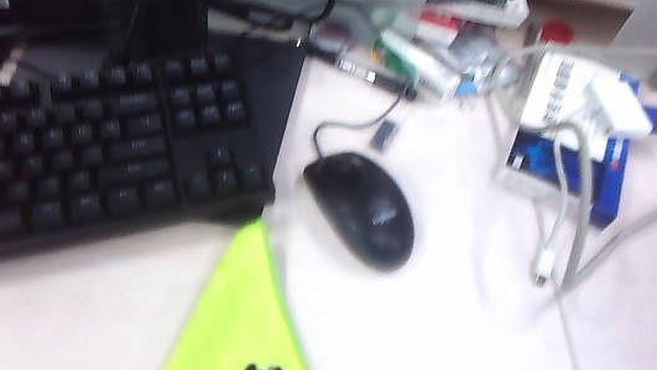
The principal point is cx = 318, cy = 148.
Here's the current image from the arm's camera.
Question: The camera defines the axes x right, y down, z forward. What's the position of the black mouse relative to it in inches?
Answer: [1.4, 1.7, 16.3]

